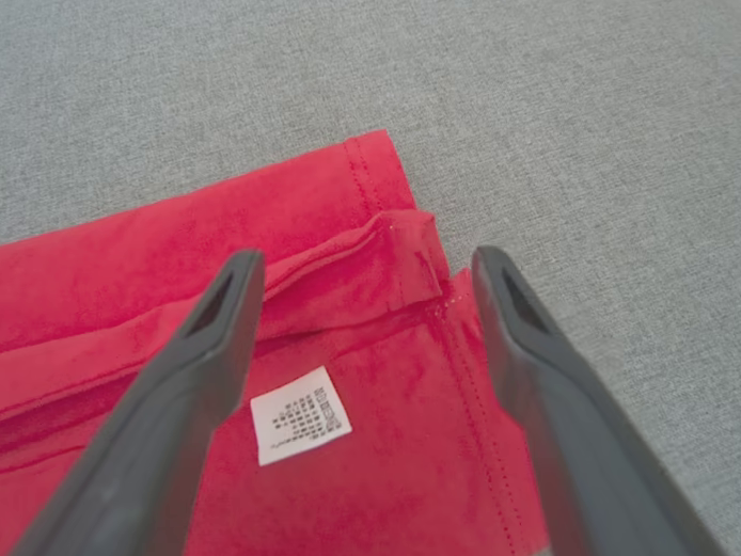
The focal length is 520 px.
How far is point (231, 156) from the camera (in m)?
0.215
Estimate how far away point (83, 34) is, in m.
0.258
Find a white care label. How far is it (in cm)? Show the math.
Position in the image: (301, 422)
Opposite edges: (280, 388), (307, 449)
Size in pixels = √((307 − 280)² + (449 − 388)²) = 67 px
Actual size ≈ 2.1 cm
Distance = focal length × actual size ÷ size in pixels = 520 × 2.1 ÷ 67 = 16.3 cm
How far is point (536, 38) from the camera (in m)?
0.248
